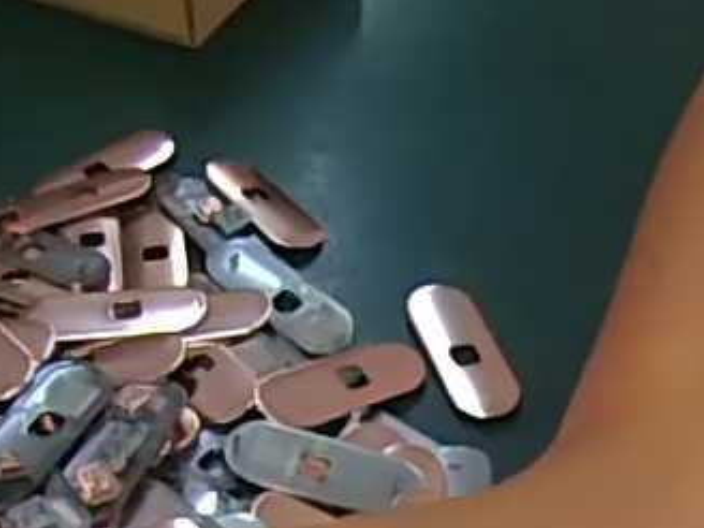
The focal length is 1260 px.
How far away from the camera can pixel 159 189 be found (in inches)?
15.75

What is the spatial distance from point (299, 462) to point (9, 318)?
95 millimetres

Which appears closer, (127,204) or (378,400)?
(378,400)

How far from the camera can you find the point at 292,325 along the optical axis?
355 millimetres

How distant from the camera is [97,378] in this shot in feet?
1.051

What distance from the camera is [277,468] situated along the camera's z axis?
1.015 feet

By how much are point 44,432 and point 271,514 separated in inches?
2.36

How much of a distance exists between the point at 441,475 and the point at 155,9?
0.221 meters

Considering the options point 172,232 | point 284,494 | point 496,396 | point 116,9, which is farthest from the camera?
point 116,9

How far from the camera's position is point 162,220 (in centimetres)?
39.0

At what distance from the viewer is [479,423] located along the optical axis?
1.086ft

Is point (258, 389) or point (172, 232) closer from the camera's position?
point (258, 389)

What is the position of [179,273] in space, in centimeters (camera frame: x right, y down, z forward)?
(-5.0, 0.3, 36.6)

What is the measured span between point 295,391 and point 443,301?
0.056 metres

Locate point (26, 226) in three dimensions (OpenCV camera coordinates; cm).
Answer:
(-9.9, -1.1, 38.0)

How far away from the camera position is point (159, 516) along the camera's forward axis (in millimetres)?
293

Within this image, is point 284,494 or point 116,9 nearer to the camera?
point 284,494

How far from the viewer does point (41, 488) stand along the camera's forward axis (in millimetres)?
293

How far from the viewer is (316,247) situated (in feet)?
1.254

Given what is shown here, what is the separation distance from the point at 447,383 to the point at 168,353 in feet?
0.248

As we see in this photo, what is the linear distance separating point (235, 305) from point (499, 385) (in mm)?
76

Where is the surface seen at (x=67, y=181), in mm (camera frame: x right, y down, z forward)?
(-91, -26, 400)

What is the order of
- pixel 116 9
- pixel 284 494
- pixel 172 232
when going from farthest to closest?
pixel 116 9
pixel 172 232
pixel 284 494
